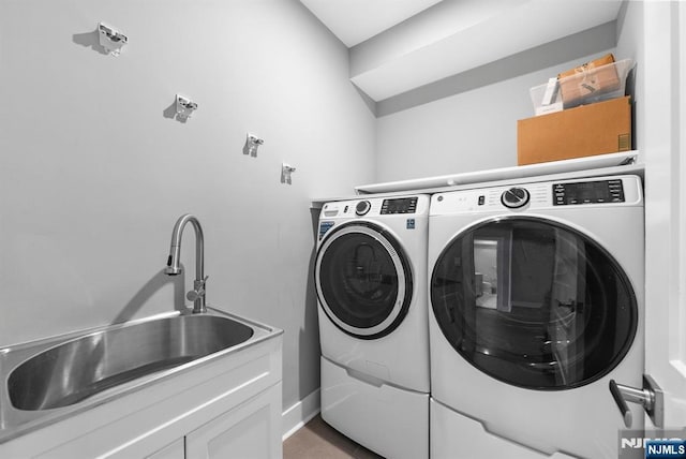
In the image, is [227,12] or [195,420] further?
[227,12]

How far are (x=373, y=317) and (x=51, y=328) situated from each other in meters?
1.18

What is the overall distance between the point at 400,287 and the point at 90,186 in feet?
4.12

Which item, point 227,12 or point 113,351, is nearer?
point 113,351

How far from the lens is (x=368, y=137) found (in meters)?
2.38

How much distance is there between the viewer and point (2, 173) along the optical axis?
735 millimetres

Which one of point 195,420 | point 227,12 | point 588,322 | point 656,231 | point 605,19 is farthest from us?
point 605,19

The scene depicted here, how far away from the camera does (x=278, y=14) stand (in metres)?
1.54

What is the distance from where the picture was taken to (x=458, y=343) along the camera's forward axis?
3.59ft

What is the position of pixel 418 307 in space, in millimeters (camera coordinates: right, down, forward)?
(347, 356, 1191)

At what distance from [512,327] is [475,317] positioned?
130mm

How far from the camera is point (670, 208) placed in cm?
40

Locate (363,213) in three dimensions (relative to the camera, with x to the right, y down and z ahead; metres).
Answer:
(0.11, -0.08, 1.40)

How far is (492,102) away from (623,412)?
204 cm

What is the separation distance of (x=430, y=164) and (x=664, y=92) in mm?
1802

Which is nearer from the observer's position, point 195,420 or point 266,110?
point 195,420

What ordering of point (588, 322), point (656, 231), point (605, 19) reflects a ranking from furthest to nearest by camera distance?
point (605, 19) → point (588, 322) → point (656, 231)

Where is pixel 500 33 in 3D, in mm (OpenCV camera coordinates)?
(991, -1234, 1639)

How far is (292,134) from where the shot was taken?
5.30ft

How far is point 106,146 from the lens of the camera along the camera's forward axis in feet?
3.02

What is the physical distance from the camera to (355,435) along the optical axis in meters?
1.40

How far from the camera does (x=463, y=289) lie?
1.10m

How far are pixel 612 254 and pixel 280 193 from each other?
1453mm
